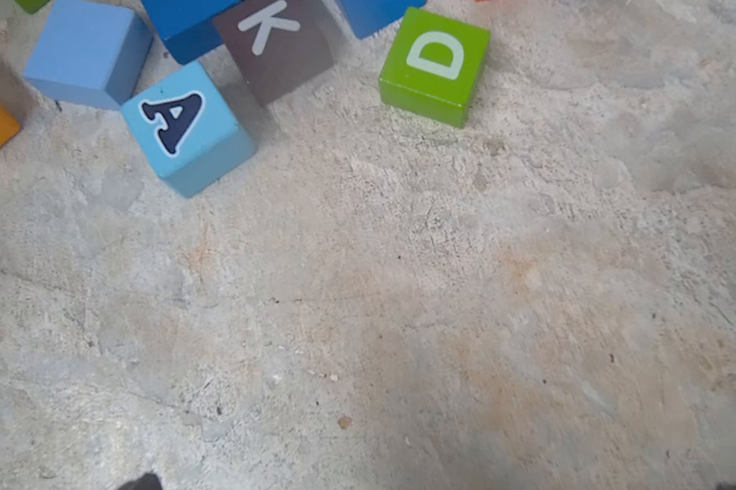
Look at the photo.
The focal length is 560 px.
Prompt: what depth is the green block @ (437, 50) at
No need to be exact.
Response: About 0.19 meters from the camera.

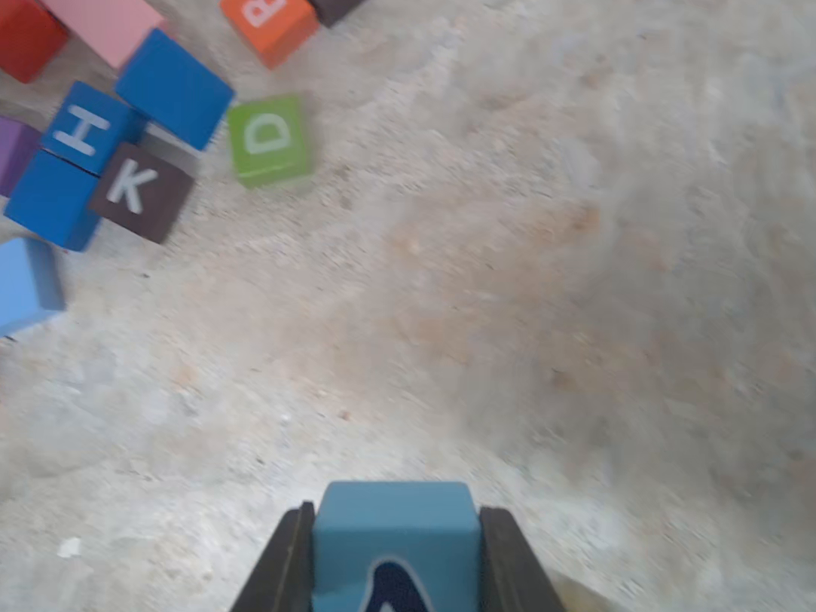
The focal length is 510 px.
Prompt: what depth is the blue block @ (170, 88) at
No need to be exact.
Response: About 0.21 meters from the camera.

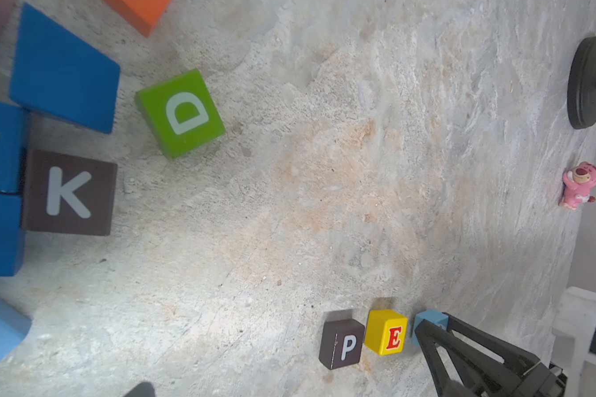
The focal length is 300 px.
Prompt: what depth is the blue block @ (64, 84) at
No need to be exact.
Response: About 0.11 meters from the camera.

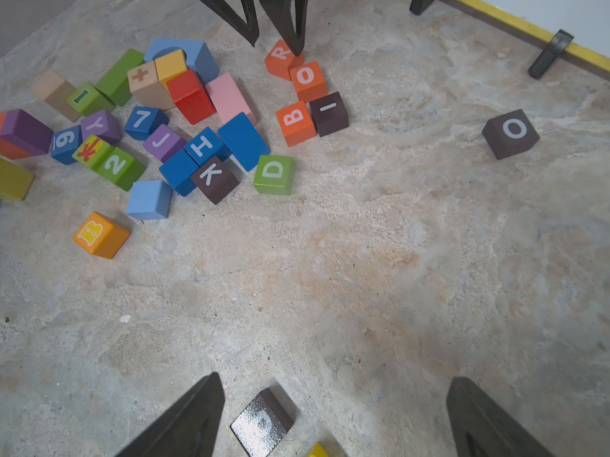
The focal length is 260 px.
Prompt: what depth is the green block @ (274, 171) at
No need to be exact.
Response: About 0.23 meters from the camera.

